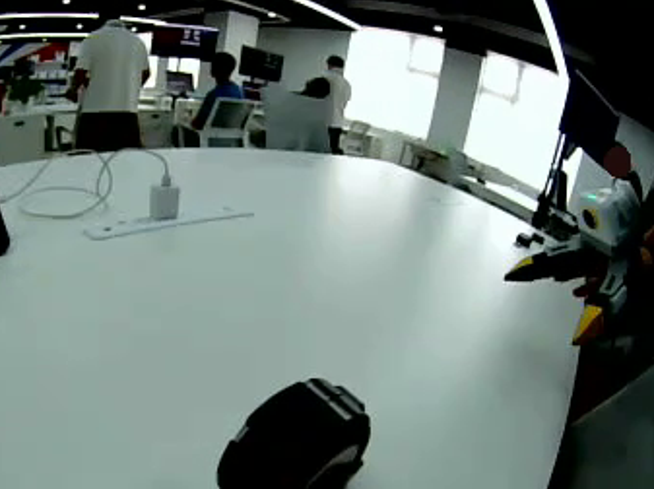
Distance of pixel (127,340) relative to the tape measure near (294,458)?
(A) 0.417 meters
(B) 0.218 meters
B
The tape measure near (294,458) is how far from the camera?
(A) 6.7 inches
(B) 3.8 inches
A
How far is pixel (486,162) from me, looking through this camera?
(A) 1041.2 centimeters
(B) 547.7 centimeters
B
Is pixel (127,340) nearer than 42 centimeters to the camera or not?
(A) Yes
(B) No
A
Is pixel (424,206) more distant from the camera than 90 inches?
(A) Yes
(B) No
B
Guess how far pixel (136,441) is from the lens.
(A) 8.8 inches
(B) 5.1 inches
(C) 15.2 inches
A
